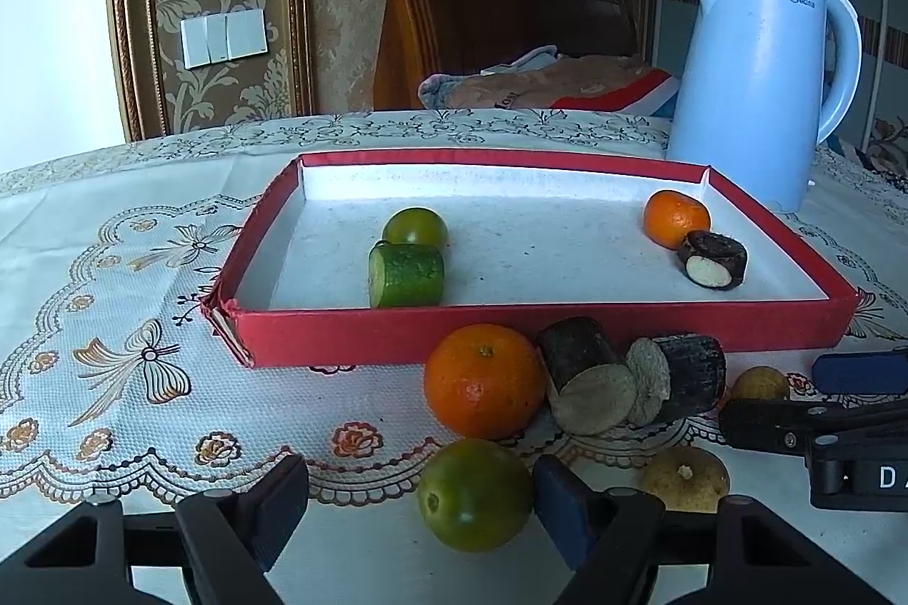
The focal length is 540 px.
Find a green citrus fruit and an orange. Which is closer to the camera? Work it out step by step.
Green citrus fruit: at (476, 488), depth ≈ 14.2 cm
Orange: at (484, 379), depth ≈ 17.9 cm
Comparison: 14.2 < 17.9
Closer to the camera: green citrus fruit
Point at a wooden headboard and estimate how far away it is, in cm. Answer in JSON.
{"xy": [468, 5], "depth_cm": 119.7}
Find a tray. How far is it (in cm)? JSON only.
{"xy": [547, 241], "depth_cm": 31.7}
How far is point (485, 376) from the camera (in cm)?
17.9
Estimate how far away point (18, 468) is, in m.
0.169
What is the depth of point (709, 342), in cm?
18.9
